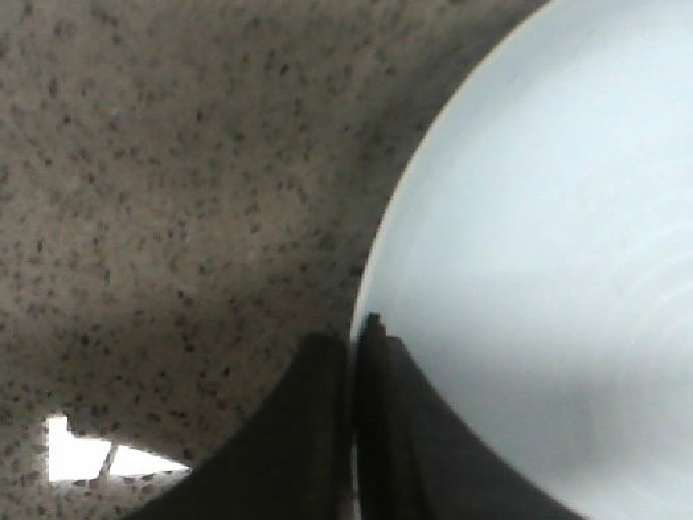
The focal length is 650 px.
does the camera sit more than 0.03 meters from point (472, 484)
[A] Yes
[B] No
[A] Yes

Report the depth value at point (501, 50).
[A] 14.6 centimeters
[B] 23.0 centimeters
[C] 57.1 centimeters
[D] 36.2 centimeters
[A] 14.6 centimeters

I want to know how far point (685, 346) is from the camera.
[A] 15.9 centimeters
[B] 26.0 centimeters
[A] 15.9 centimeters

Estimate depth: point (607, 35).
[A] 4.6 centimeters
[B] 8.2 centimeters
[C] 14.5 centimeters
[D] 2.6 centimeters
[C] 14.5 centimeters

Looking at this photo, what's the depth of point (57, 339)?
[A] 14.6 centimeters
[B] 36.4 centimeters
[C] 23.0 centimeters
[A] 14.6 centimeters

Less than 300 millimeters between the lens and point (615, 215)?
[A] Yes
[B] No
[A] Yes

